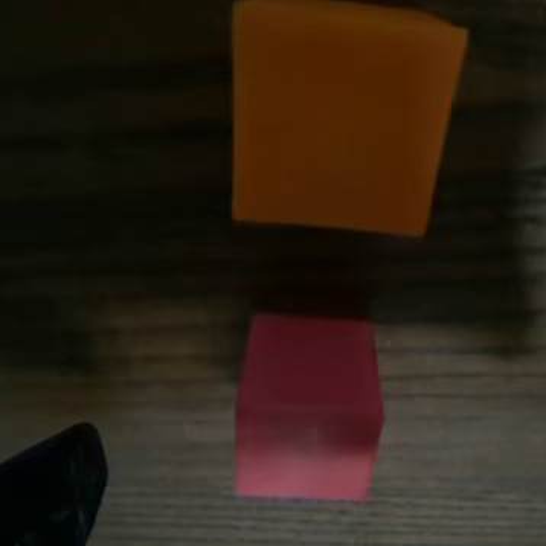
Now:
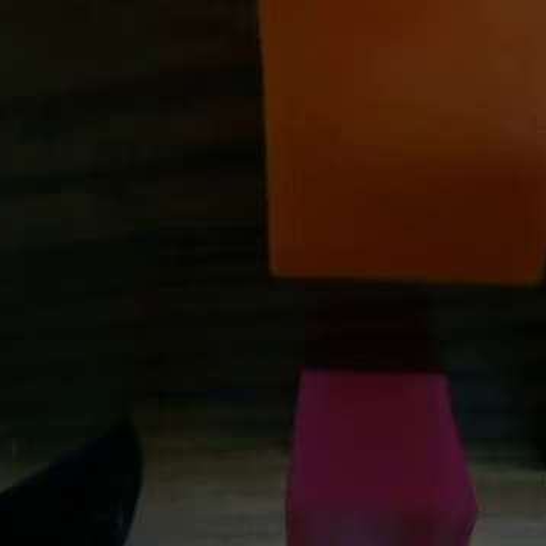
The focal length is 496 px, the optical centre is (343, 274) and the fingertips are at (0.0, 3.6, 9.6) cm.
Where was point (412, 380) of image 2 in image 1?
[344, 323]
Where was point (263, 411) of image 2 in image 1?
[218, 348]
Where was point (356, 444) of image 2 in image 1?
[295, 366]
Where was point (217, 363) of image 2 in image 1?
[181, 305]
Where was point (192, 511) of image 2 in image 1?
[154, 439]
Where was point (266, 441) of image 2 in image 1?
[220, 375]
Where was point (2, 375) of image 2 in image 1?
out of view
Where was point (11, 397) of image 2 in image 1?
out of view
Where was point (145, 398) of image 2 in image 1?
[117, 334]
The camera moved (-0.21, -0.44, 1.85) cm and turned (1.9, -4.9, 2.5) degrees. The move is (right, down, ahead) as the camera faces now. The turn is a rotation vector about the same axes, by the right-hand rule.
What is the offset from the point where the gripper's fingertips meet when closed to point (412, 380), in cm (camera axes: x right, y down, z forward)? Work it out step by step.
In image 1: (344, 323)
Lens distortion: small
Corrected for the turn = (344, 323) rotated by (-1.9, 4.9, -2.5) degrees = (389, 339)
Parallax in y = 339 - 380 = -41 px
Pixels from centre = 339 - 274 = 65 px
Depth = (focal length * move down - pixels from centre * move ahead) / parallax = (496 * (-0.44) - 65 * 1.85) / (-41) = (-218.24 - 120.25) / (-41) = -338.49 / (-41) = 8.3 cm
Right of the camera = (x - centre x) * depth / focal length = (412 - 343) * 8.3 / 496 = 1.2 cm
Down from the camera = (y - centre y) * depth / focal length = (380 - 274) * 8.3 / 496 = 1.8 cm
Offset = (right, down, depth) - fingertips = (1.2, 1.8, 8.3) - (0.0, 3.6, 9.6) = (1.2, -1.8, -1.3) cm
Between the fingers? no
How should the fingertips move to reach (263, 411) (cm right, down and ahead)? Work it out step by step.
In image 1: (218, 348)
Lens distortion: small
Corrected for the turn = (218, 348) rotated by (-1.9, 4.9, -2.5) degrees = (265, 368)
Parallax in y = 368 - 411 = -43 px
Pixels from centre = 368 - 274 = 94 px
Depth = (focal length * move down - pixels from centre * move ahead) / parallax = (496 * (-0.44) - 94 * 1.85) / (-43) = (-218.24 - 173.9) / (-43) = -392.14 / (-43) = 9.1 cm
Right of the camera = (x - centre x) * depth / focal length = (263 - 343) * 9.1 / 496 = -1.5 cm
Down from the camera = (y - centre y) * depth / focal length = (411 - 274) * 9.1 / 496 = 2.5 cm
Offset = (right, down, depth) - fingertips = (-1.5, 2.5, 9.1) - (0.0, 3.6, 9.6) = (-1.5, -1.1, -0.5) cm
Between the fingers? maybe
